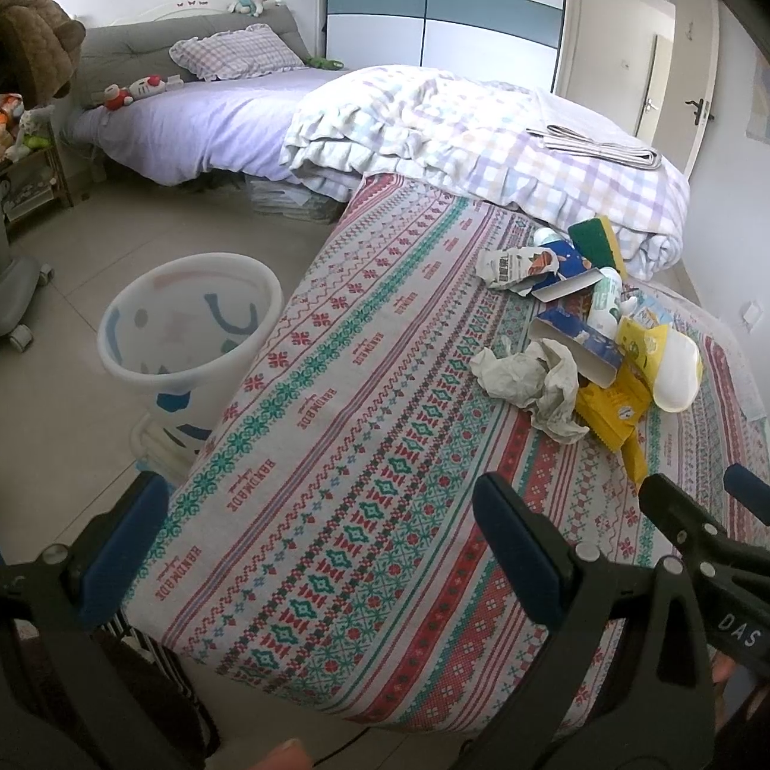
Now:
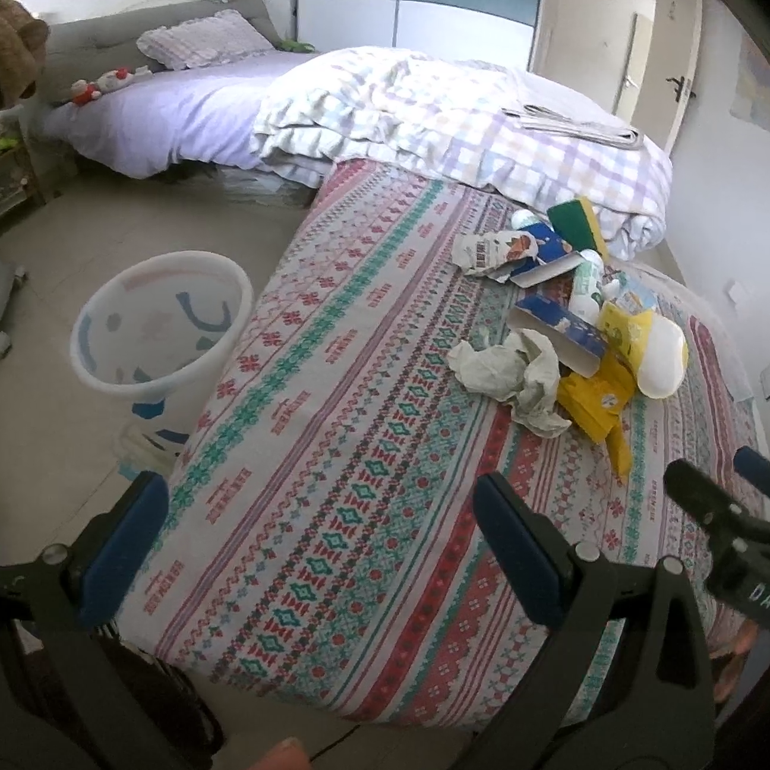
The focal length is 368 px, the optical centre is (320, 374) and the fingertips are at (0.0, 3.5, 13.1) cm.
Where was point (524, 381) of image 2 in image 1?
[544, 387]
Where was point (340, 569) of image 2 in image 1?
[359, 562]
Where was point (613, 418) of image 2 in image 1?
[629, 428]
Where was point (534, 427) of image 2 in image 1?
[553, 433]
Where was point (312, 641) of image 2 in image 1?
[327, 634]
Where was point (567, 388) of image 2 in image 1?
[585, 398]
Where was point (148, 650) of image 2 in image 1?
[155, 639]
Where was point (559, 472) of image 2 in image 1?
[576, 478]
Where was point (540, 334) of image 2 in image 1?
[560, 344]
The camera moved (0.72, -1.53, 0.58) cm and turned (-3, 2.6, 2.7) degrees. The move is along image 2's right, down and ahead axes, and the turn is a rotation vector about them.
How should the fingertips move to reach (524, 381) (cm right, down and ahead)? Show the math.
Same point in image 1: (544, 387)
Lens distortion: large, but it mostly cancels out here
With the camera's turn undone = (544, 387) rotated by (3, -2.6, -2.7) degrees = (522, 358)
Parallax in y = 358 - 381 = -23 px
Pixels from centre = 358 - 374 = -16 px
Depth = (focal length * move down - pixels from centre * move ahead) / parallax = (368 * (-1.53) - (-16) * 0.58) / (-23) = (-563.04 - (-9.28)) / (-23) = -553.76 / (-23) = 24.1 cm
Right of the camera: about 15.0 cm
Down from the camera: about 0.5 cm
Offset = (right, down, depth) - fingertips = (15.0, 0.5, 24.1) - (0.0, 3.5, 13.1) = (15.0, -3.0, 11.0) cm
Between the fingers? no
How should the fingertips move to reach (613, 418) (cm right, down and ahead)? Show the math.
Same point in image 1: (629, 428)
Lens distortion: large, but it mostly cancels out here
With the camera's turn undone = (629, 428) rotated by (3, -2.6, -2.7) degrees = (602, 393)
Parallax in y = 393 - 418 = -25 px
Pixels from centre = 393 - 374 = 19 px
Depth = (focal length * move down - pixels from centre * move ahead) / parallax = (368 * (-1.53) - 19 * 0.58) / (-25) = (-563.04 - 11.02) / (-25) = -574.06 / (-25) = 23.0 cm
Right of the camera: about 24.2 cm
Down from the camera: about 3.7 cm
Offset = (right, down, depth) - fingertips = (24.2, 3.7, 23.0) - (0.0, 3.5, 13.1) = (24.2, 0.2, 9.9) cm
Between the fingers? no
